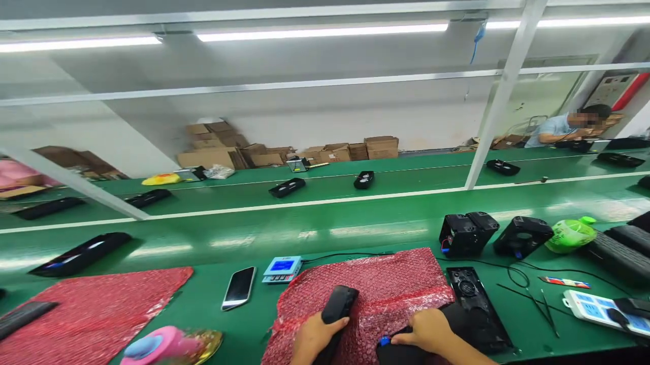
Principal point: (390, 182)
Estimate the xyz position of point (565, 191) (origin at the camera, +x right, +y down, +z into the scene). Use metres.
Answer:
(1.243, 0.088, 1.143)

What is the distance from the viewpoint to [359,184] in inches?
44.38

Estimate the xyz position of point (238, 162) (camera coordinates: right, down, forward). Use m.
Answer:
(-3.268, -0.553, 3.449)

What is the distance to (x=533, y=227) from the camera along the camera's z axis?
50.4 cm

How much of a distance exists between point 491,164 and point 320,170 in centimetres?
154.8

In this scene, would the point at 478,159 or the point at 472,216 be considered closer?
the point at 472,216

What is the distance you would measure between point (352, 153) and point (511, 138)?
390.9 cm

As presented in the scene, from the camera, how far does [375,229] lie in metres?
0.807

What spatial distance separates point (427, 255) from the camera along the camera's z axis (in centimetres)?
63.6

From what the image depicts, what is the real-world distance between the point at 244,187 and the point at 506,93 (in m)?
1.854

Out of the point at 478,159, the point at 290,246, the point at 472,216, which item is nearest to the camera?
the point at 472,216

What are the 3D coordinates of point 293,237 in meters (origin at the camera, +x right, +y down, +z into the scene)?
(-0.478, 0.359, 0.788)

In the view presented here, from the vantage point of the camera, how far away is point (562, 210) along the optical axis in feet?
3.325

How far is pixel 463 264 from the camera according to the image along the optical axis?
617 millimetres

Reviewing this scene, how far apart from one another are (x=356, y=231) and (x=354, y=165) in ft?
3.432

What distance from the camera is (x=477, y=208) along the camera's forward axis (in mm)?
1235

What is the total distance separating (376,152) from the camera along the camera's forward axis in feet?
10.704

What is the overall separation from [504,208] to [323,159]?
129.90 inches

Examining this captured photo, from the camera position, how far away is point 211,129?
3412mm

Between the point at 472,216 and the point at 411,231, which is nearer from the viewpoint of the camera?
the point at 472,216

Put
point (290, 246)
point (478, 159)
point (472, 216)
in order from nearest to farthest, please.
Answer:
1. point (472, 216)
2. point (290, 246)
3. point (478, 159)

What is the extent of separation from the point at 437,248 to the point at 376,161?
1359 millimetres
